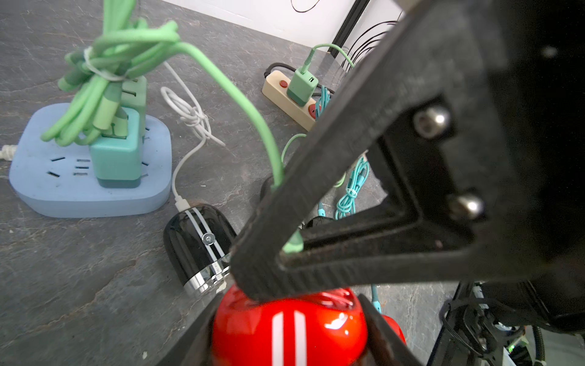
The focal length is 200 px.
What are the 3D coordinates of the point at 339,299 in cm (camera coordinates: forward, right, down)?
(6.7, 1.6, 3.5)

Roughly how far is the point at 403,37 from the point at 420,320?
35.0 cm

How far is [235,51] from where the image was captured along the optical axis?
1.432ft

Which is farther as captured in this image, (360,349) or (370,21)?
(370,21)

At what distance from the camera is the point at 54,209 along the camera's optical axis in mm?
150

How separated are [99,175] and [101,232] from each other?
51 mm

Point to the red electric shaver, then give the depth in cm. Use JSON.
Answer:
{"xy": [286, 326], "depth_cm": 5.9}

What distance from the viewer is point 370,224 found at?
0.236 feet

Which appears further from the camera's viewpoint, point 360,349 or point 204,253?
point 204,253

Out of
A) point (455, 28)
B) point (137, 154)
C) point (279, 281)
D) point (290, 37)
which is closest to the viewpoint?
point (455, 28)

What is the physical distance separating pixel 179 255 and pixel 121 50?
5.24 inches

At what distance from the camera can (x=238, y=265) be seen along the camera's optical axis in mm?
60

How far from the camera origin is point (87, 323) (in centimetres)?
13.9

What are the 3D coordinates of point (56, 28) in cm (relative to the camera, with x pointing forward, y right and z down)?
(25.3, -29.1, -18.2)

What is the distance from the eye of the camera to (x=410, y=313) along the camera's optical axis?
27.8 centimetres

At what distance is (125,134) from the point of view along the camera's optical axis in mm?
139

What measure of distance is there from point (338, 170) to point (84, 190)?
0.20 metres

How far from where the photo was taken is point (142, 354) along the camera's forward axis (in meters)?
0.14
